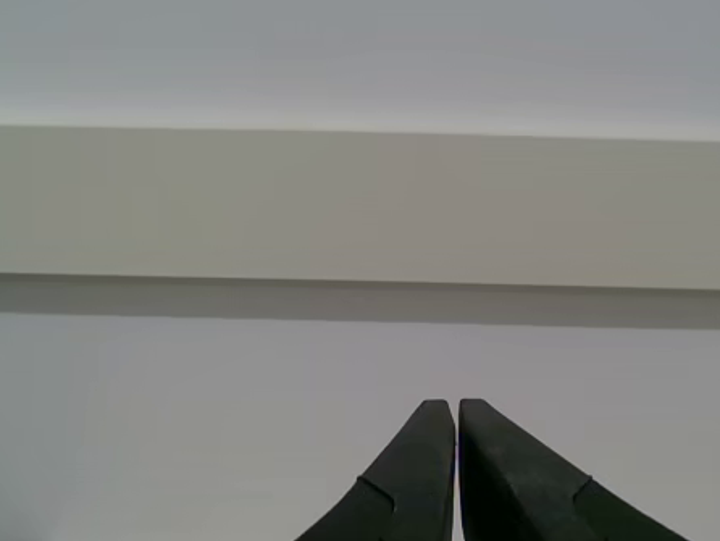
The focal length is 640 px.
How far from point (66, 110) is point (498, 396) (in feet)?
1.288

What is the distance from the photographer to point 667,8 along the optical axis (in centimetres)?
45.3

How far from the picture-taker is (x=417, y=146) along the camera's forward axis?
0.452 metres

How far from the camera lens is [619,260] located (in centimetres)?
48.1

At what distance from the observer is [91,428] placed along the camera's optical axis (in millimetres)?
522

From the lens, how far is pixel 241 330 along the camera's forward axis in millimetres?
507

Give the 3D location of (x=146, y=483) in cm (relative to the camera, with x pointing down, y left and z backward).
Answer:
(18.1, 18.2, -53.3)

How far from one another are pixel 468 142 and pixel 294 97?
127 millimetres

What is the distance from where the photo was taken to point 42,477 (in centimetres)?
52.9

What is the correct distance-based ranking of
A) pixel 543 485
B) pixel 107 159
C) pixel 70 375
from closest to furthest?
pixel 543 485 < pixel 107 159 < pixel 70 375

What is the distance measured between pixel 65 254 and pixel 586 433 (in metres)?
0.441

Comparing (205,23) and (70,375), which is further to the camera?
(70,375)

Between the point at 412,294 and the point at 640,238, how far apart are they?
18.0cm

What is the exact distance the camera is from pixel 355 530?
60 millimetres

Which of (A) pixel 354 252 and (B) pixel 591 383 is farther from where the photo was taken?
(B) pixel 591 383

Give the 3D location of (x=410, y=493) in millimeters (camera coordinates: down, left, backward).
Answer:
(25, -6, -68)

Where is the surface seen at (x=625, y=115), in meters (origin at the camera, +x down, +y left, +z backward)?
(-0.113, -0.194, -0.465)

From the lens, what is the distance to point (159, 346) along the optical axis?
20.00 inches

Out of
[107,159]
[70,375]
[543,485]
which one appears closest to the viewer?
[543,485]

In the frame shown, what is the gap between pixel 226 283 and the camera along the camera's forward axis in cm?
49.4

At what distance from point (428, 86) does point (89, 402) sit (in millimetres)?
363

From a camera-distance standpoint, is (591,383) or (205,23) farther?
(591,383)

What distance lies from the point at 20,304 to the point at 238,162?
0.208m
